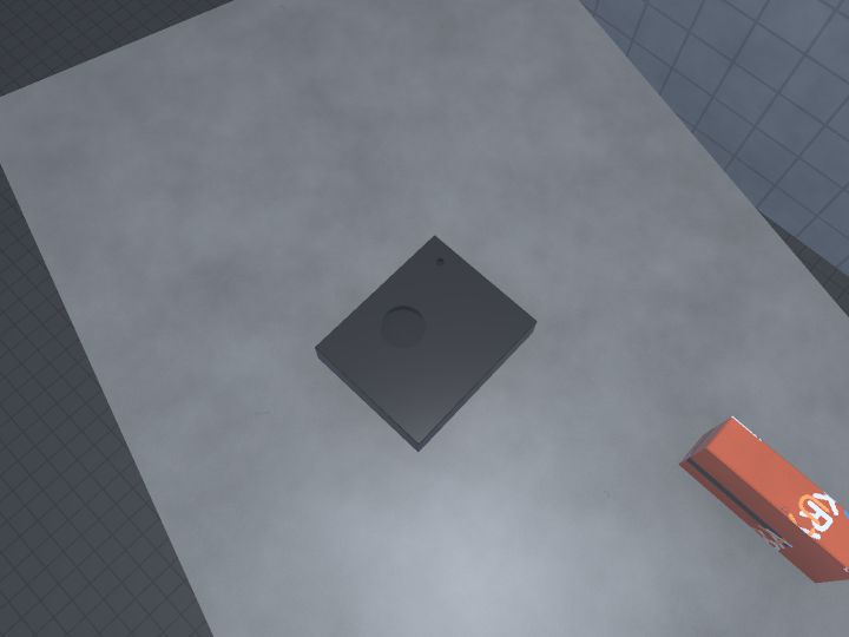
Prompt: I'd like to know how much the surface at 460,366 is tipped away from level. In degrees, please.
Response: About 0°.

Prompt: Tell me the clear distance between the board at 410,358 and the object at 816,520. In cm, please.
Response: About 11 centimeters.

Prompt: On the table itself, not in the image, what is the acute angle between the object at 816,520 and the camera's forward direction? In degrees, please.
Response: About 49°.

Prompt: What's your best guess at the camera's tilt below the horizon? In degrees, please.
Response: About 68°.

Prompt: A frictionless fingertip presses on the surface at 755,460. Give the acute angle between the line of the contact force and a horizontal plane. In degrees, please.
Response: About 90°.

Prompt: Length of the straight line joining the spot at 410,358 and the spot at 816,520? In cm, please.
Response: About 21 centimeters.

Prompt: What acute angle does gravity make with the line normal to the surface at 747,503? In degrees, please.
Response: About 90°.

